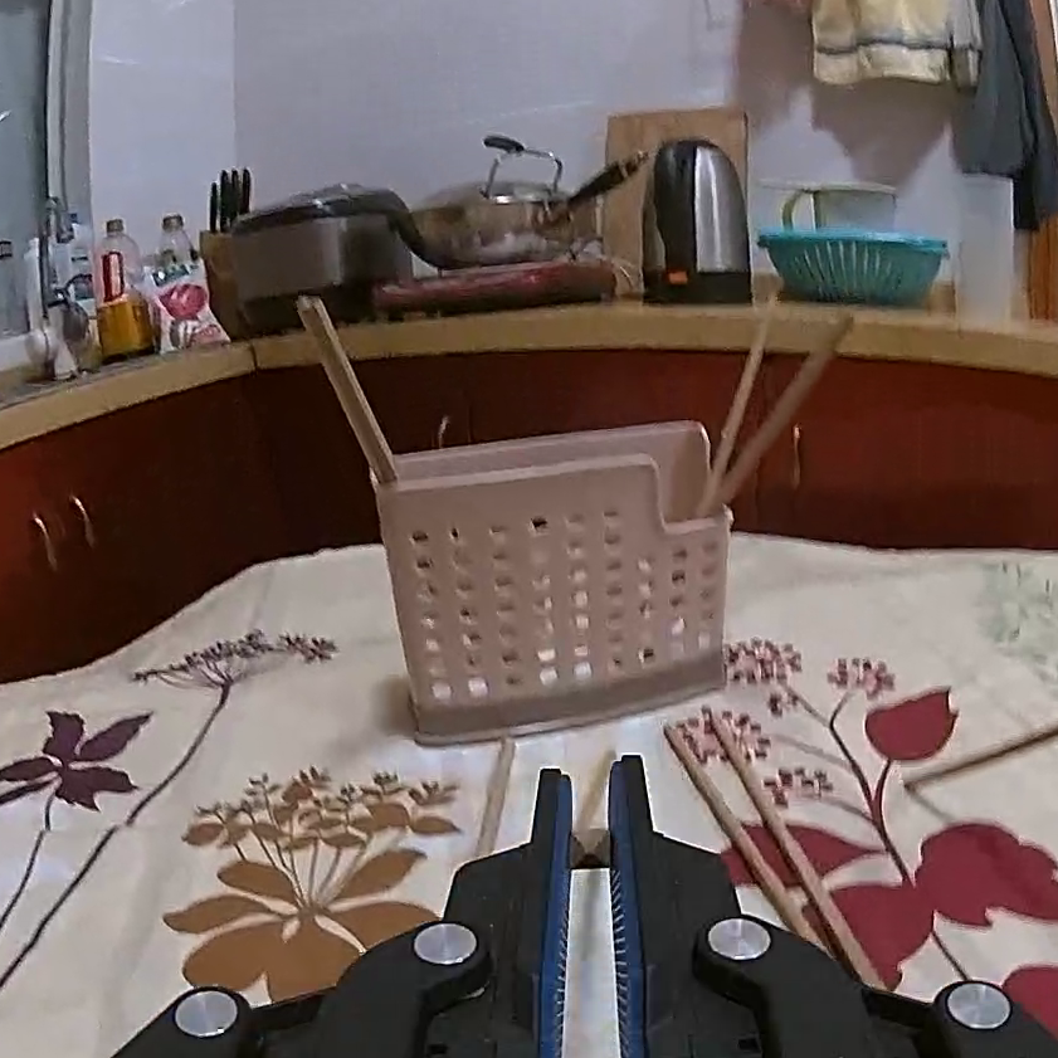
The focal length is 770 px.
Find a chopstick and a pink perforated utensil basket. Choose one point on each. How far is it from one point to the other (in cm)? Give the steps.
Chopstick: pixel (1037, 739), depth ≈ 37.0 cm
Pink perforated utensil basket: pixel (555, 574), depth ≈ 38.3 cm
Gap in the image plane ≈ 28.0 cm
Depth gap = 38.3 - 37.0 = 1.3 cm
Straight-line distance = √(gap in the image plane² + depth gap²) = √(28.0² + 1.3²) = 28.0 cm
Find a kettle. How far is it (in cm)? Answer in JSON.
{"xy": [695, 210], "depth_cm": 87.3}
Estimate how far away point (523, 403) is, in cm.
89.6
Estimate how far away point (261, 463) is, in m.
1.067
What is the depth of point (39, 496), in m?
0.707
